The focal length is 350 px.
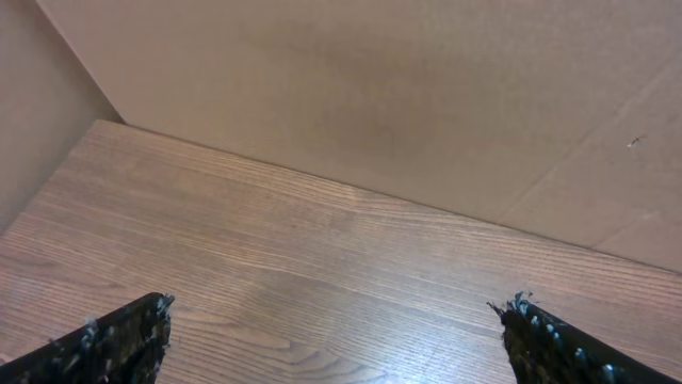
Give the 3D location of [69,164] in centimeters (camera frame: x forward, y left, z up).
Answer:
(59.0, 47.0, 4.7)

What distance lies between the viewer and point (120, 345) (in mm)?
74

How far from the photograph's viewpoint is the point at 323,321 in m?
0.480

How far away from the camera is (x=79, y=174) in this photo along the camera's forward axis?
1.908ft

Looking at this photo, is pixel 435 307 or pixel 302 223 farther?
pixel 302 223

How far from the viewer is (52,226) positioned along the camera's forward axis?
0.536m

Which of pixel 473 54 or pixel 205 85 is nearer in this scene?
pixel 473 54

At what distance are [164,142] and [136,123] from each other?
66 millimetres

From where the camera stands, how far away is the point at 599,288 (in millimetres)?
508

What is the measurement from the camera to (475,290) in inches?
19.84

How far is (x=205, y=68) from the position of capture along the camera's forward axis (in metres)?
0.447

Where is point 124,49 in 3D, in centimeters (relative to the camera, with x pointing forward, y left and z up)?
(46.6, 29.7, 19.4)

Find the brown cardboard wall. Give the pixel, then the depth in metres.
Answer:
(372,96), 0.401 metres

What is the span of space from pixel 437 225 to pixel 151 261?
44.0 centimetres

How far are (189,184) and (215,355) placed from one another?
10.83 inches

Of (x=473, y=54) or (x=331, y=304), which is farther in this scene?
(x=331, y=304)

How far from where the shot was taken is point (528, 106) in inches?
13.70

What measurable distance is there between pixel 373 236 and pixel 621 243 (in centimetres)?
36.3
